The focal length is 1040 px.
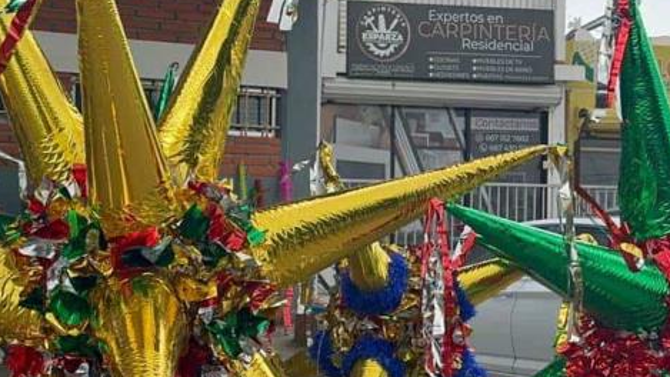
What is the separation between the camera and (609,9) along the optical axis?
9.99 feet

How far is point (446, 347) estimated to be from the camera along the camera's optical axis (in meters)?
3.96

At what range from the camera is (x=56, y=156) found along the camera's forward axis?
2560 mm

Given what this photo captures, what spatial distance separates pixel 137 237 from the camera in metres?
2.36

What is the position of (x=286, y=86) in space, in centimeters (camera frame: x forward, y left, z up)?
(775, 37, 76)

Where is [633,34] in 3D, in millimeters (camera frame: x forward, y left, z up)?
(3165, -861, 446)

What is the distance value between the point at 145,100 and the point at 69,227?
13.9 inches

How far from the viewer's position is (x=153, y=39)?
24.1 feet

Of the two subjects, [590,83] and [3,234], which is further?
[590,83]

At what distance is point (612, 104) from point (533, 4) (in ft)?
48.4

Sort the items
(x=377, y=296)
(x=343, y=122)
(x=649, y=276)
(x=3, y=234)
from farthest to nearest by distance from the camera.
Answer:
1. (x=343, y=122)
2. (x=377, y=296)
3. (x=649, y=276)
4. (x=3, y=234)

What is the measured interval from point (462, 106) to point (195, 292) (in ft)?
46.9

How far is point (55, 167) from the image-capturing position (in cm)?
255

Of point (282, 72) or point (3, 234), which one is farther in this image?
point (282, 72)

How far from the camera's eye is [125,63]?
2234 millimetres

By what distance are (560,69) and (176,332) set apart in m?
15.1

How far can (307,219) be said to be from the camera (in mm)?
2716

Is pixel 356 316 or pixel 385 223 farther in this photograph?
pixel 356 316

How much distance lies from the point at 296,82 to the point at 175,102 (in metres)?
5.07

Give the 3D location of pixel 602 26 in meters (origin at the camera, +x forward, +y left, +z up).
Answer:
(3.10, -0.76, 0.46)

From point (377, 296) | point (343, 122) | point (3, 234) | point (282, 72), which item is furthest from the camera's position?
point (343, 122)

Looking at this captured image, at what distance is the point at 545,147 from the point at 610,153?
15306 mm

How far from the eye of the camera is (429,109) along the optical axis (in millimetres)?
16381
